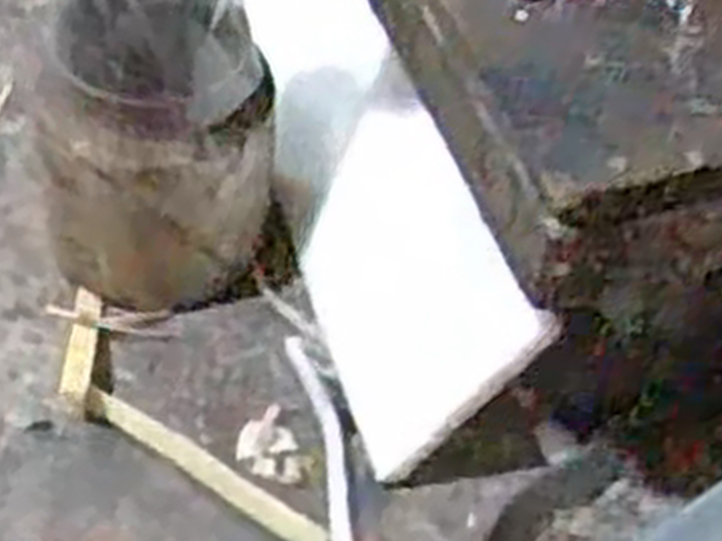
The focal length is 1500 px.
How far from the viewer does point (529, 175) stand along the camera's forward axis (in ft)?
1.601

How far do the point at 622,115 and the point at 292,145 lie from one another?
234 mm

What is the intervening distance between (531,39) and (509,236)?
2.76 inches

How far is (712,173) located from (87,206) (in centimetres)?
26.0

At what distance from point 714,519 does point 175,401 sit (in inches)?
14.30

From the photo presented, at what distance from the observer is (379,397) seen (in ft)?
2.881

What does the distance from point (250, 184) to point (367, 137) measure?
0.570 feet

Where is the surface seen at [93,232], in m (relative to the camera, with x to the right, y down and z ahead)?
(-0.112, -0.016, 0.624)

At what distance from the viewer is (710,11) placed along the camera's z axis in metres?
0.521

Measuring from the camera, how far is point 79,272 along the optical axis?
0.648 meters

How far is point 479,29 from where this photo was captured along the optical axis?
52.1cm

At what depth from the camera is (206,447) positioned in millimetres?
613

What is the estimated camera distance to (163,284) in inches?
25.60

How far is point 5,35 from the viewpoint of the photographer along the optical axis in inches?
29.92

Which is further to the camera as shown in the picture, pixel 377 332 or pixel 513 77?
pixel 377 332

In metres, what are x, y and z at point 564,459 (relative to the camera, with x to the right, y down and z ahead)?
(0.080, 0.075, 0.610)

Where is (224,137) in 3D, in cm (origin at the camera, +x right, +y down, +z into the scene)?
(-5.4, -5.3, 59.3)

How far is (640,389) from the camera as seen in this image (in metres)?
0.607
